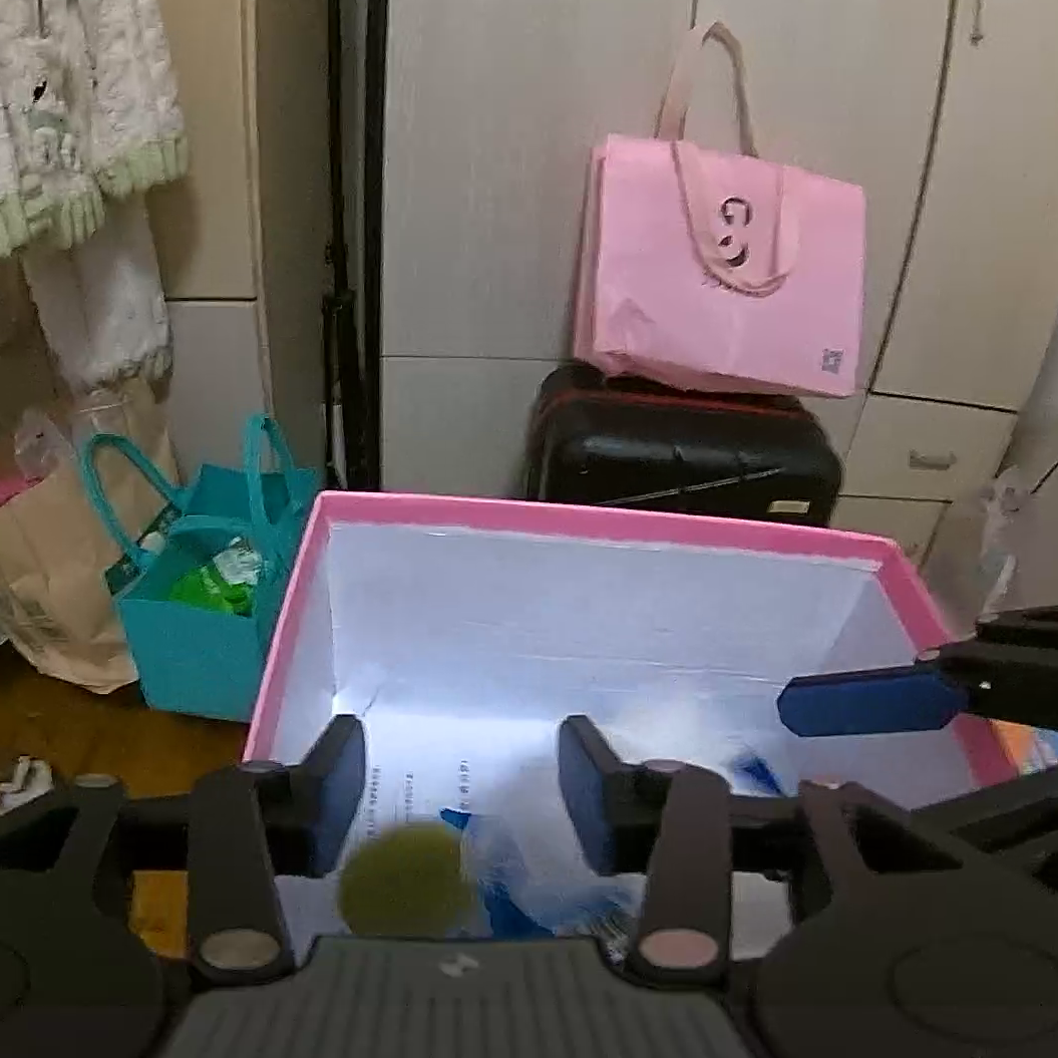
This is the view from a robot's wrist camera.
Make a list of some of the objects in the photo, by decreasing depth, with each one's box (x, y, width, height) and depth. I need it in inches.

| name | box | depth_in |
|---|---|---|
| clear plastic bag | [14, 406, 61, 76] | 33.3 |
| colorful gift bag | [80, 415, 241, 306] | 32.1 |
| black suitcase | [524, 363, 317, 163] | 30.4 |
| pink tote bag | [574, 23, 292, 373] | 28.8 |
| pink and white box | [246, 491, 767, 466] | 10.7 |

